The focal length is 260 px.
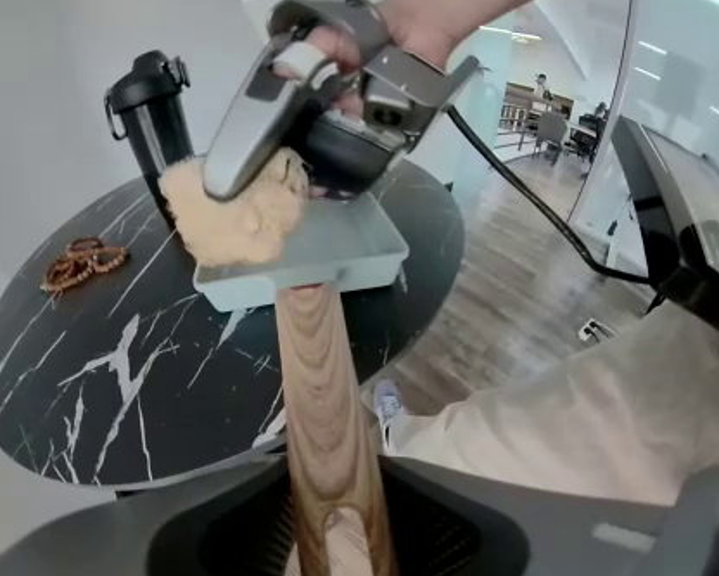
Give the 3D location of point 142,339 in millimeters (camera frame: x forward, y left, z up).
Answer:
(171, 179, -38)

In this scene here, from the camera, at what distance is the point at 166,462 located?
106 mm

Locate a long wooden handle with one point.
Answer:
(329,441)

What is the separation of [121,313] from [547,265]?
1949 mm

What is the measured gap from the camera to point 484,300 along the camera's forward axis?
49.41 inches

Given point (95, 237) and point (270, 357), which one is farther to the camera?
point (95, 237)

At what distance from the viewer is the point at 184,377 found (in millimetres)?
149

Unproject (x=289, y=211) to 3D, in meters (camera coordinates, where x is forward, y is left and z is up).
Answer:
(0.147, 0.040, 0.045)

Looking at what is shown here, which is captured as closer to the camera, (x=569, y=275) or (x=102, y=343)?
(x=102, y=343)

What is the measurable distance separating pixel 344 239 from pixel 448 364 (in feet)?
2.876

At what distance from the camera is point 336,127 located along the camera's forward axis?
0.522 feet

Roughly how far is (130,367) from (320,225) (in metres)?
0.226

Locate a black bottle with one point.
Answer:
[146, 104]

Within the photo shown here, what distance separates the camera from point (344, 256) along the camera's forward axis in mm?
243

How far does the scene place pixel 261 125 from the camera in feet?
0.407

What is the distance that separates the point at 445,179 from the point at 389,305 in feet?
6.865

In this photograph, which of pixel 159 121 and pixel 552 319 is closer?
pixel 159 121

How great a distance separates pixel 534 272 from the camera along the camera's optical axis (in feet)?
4.759

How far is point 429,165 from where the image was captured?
5.883 ft

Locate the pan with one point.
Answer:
(332, 258)
